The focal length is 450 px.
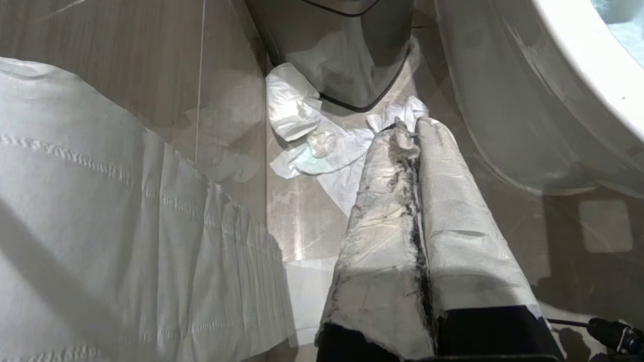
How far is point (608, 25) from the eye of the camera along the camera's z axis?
1.601 feet

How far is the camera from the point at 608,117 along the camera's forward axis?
0.30 metres

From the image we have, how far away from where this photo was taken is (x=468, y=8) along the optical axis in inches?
24.16

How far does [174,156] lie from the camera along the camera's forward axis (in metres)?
0.20

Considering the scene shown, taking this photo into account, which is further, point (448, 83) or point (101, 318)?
point (448, 83)

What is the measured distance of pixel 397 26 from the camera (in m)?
0.62

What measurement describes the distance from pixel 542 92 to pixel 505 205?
29.7cm

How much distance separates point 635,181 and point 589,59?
0.427 feet

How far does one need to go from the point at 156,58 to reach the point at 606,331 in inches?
21.58

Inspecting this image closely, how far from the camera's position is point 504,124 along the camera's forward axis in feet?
2.10

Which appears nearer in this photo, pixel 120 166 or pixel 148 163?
pixel 120 166

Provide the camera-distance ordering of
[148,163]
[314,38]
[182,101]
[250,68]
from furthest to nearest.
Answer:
[250,68]
[314,38]
[182,101]
[148,163]

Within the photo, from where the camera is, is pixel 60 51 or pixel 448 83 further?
pixel 448 83

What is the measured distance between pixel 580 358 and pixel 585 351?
11mm

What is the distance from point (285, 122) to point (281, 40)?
12.9 centimetres

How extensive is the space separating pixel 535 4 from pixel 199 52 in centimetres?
34.1

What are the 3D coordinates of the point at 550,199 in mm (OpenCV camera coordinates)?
(357, 29, 682)

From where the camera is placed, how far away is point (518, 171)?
672 mm

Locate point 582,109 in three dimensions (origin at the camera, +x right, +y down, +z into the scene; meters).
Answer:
(0.207, -0.057, 0.341)

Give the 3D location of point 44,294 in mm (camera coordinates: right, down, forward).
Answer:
(-66, 27, 119)

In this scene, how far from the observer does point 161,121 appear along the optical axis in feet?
1.32

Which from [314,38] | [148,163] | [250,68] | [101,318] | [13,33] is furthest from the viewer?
[250,68]

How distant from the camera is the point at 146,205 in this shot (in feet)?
0.56
